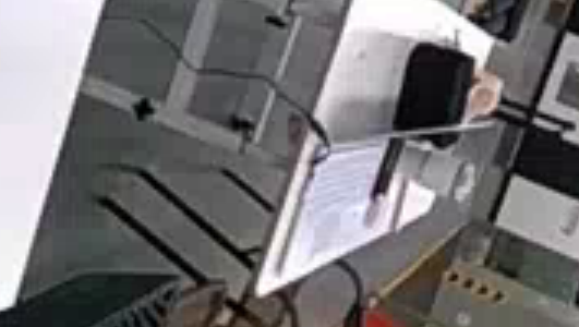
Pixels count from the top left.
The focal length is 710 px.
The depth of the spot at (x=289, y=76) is 104.8 in.
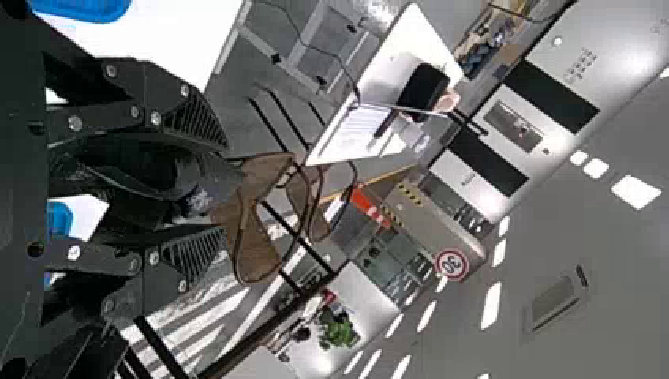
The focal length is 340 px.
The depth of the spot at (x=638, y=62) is 291.7 in.
